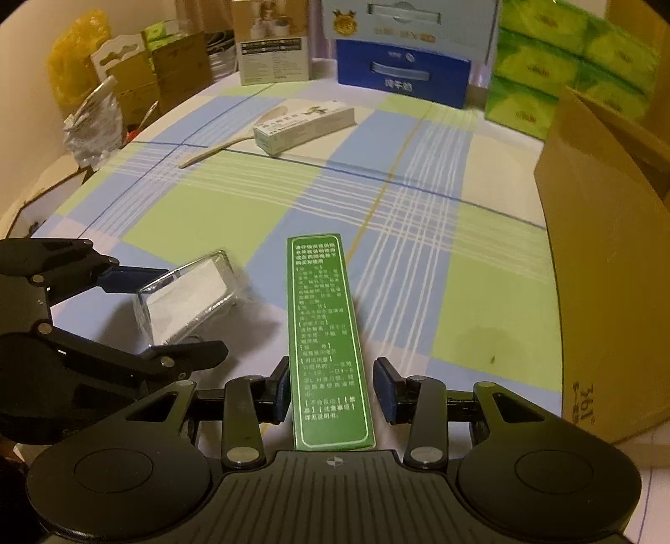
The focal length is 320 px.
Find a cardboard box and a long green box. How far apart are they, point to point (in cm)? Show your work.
Cardboard box: pixel (422, 74), depth: about 40.6 cm
Long green box: pixel (329, 391), depth: about 11.0 cm
Gap across the image: about 41.0 cm
Depth gap = 40.6 - 11.0 = 29.6 cm
Total distance = sqrt(gap across the image^2 + depth gap^2) = sqrt(41.0^2 + 29.6^2) = 50.6 cm
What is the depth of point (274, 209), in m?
0.278
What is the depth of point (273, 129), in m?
0.320
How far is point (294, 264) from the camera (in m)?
0.148
